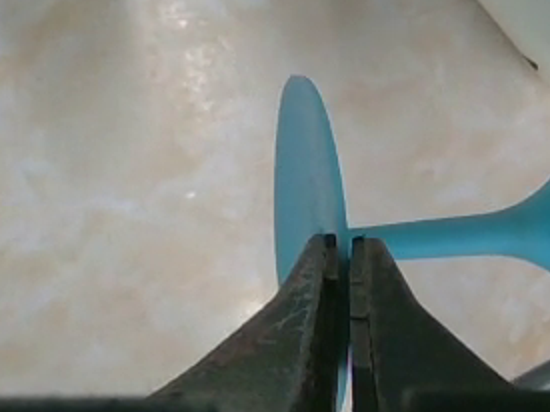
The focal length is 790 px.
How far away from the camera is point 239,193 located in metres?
0.293

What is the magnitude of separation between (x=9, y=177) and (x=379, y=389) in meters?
0.202

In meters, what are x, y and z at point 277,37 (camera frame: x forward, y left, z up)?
(0.269, -0.001, 0.058)

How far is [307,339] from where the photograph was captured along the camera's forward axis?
96 millimetres

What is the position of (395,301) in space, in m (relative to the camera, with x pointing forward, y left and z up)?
(0.109, -0.017, -0.013)

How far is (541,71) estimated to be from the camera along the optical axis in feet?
0.975

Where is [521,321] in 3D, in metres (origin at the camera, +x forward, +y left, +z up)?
(0.391, -0.125, -0.058)

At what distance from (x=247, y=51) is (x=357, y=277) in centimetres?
16.1

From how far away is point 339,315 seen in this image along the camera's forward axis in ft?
0.344

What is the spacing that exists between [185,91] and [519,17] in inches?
4.85

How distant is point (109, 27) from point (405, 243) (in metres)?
0.134

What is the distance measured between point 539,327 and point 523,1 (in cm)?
19.3

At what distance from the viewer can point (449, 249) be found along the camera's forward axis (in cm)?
16.0

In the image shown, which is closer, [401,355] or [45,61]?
[401,355]

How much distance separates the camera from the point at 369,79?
0.291 metres

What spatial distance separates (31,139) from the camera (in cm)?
25.5

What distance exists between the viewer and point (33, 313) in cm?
28.3

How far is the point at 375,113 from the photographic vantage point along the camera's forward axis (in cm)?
30.0
